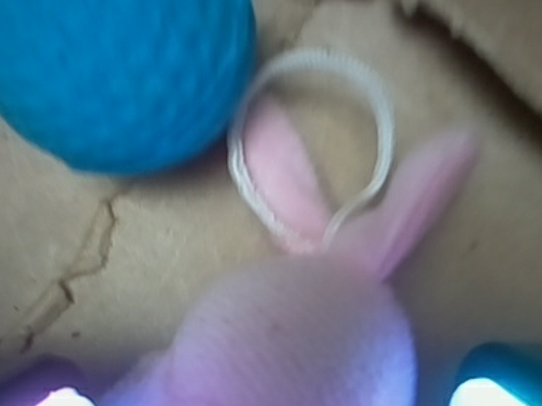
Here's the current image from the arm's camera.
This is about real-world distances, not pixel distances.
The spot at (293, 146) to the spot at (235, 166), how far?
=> 11 millimeters
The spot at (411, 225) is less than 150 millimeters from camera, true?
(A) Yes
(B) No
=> A
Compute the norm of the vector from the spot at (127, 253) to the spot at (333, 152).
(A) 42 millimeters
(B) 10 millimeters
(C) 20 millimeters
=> A
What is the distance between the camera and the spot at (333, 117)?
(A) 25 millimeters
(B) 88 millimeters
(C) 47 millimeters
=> B
